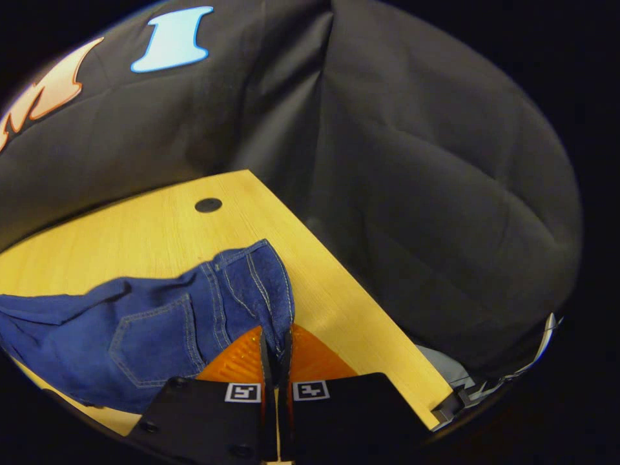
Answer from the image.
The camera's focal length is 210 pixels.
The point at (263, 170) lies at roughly 0.499m from the camera.
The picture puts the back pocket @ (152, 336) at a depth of 0.132m.
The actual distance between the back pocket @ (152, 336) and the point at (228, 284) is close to 0.106m.
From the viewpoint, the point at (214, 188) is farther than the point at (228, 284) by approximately 0.185m.
